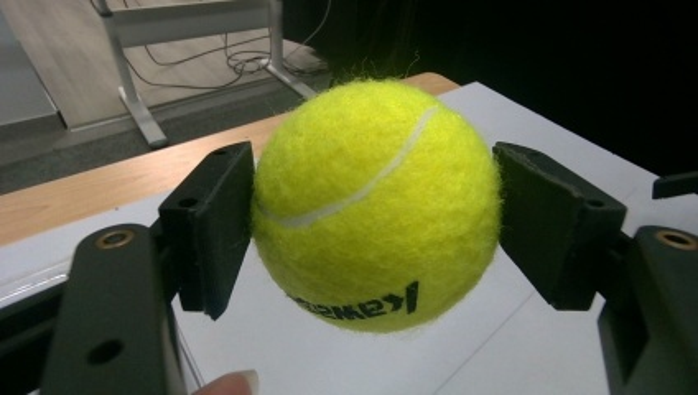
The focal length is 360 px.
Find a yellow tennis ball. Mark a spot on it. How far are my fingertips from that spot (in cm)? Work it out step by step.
Where the fingertips would meet: at (364, 181), depth ≈ 10.8 cm
Yellow tennis ball: at (376, 203), depth ≈ 8.0 cm
Ahead = object depth − fingertip depth = 8.0 − 10.8 = -2.8 cm
Right of the fingertips ≈ 0.1 cm
Down from the fingertips ≈ 0.6 cm
Straight-line distance = √(ahead² + right² + down²) = √((-2.8)² + 0.1² + 0.6²) = 2.9 cm
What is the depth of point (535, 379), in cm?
26.7
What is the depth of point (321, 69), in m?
2.158
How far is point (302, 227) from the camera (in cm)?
8.7
